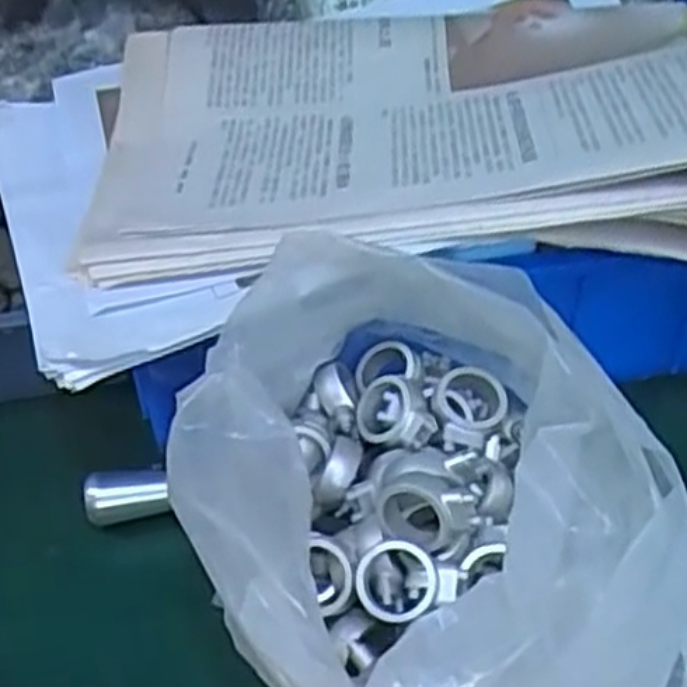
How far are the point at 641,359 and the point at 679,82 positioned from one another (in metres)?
0.121

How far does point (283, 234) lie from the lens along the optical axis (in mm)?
385

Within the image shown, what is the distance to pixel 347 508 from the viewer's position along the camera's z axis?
1.126ft

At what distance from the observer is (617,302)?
0.427m

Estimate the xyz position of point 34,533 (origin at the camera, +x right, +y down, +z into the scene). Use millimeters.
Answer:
(-135, 83, 423)

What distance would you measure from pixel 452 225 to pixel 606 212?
5.7cm

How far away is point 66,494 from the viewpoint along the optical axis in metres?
0.442

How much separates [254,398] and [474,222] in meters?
0.119

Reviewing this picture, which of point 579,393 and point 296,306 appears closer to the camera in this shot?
point 579,393

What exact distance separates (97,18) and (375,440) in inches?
91.22

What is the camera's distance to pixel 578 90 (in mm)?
422

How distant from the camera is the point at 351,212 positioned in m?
0.387

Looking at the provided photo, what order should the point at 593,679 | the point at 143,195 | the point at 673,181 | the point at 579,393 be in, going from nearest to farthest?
1. the point at 593,679
2. the point at 579,393
3. the point at 673,181
4. the point at 143,195

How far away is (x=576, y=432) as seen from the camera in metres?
0.292

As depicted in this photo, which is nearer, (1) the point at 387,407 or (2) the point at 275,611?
(2) the point at 275,611

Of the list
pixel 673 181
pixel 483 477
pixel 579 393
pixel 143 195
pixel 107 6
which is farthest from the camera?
pixel 107 6

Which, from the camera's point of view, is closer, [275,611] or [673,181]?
[275,611]

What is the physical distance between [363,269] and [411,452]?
0.221 feet

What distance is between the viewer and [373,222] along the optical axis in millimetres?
378

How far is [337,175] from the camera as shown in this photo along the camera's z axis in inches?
16.22

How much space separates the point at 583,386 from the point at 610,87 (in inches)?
7.15

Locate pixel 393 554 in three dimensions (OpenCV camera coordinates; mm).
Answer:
(16, 68, 316)

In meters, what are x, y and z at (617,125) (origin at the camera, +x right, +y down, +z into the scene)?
(0.106, -0.084, 0.390)
